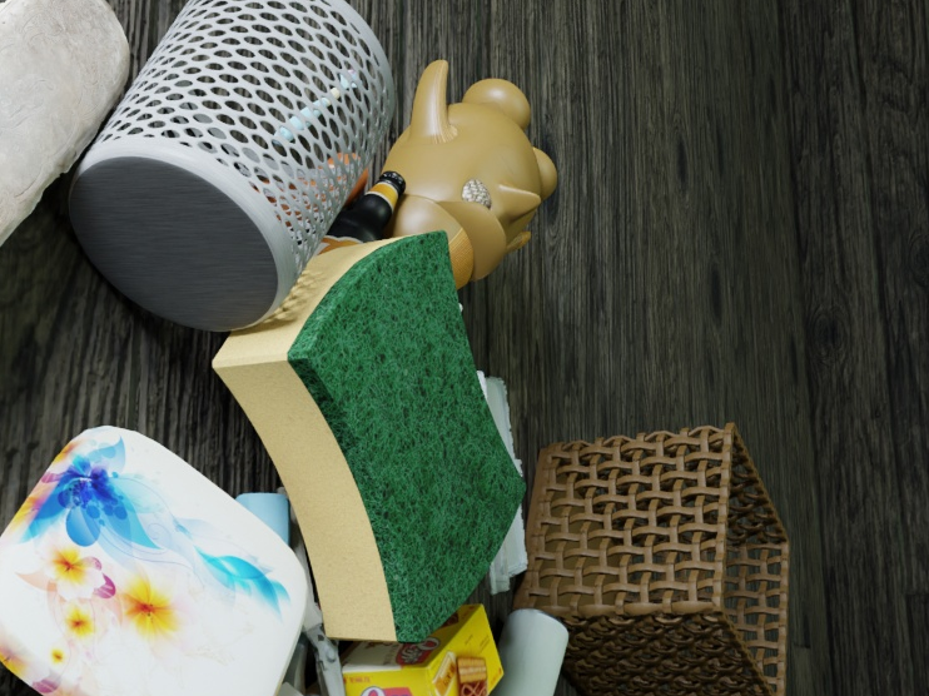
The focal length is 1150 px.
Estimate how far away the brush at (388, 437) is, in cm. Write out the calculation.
Opposite edges: (315, 259), (432, 632)
Real size across the view ≈ 27.4 cm
Size in the image = √((432 − 315)² + (632 − 259)²) = 391 px
Depth = focal length × real size ÷ size in the image = 1150 × 27.4 ÷ 391 = 80.6 cm
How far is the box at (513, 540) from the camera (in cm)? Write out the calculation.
Opposite edges: (497, 377), (508, 588)
Real size across the view ≈ 20.5 cm
Size in the image = √((508 − 497)² + (588 − 377)²) = 211 px
Depth = focal length × real size ÷ size in the image = 1150 × 20.5 ÷ 211 = 111.7 cm
